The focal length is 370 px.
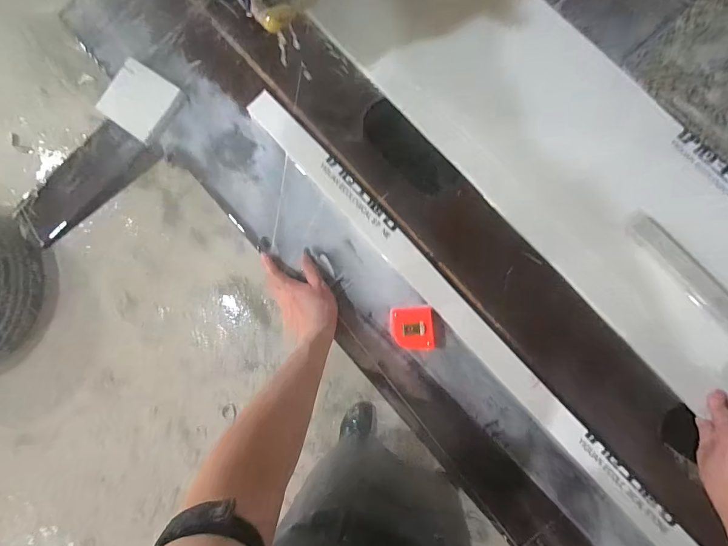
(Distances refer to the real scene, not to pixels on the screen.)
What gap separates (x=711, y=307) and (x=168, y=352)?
5.246ft

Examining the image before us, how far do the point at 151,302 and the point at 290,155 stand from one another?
3.755 feet

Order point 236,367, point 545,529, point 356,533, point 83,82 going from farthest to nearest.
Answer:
point 83,82 → point 236,367 → point 356,533 → point 545,529

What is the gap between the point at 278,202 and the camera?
601 mm

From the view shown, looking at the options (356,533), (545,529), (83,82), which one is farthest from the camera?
(83,82)

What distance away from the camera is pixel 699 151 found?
0.527 meters

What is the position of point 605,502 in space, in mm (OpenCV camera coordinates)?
(337, 321, 519)

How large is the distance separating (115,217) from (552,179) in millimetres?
1504

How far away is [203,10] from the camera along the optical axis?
2.061 ft

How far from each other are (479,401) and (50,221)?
765mm

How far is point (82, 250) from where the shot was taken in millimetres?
1425

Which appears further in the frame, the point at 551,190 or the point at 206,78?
the point at 206,78

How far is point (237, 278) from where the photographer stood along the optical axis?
4.430ft

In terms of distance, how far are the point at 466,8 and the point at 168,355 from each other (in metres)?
1.486

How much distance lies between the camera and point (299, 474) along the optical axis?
4.092 ft

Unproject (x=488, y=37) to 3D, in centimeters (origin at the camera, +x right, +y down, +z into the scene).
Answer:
(18.6, -35.2, 55.4)

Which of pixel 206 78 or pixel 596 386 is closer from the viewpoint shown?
pixel 596 386

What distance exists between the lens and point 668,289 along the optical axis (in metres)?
0.506

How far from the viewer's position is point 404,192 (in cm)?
58.3

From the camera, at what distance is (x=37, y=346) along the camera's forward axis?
143.7 centimetres

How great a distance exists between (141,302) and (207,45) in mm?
1140

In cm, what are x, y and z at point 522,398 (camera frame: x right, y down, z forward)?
(22.9, 18.2, 53.7)
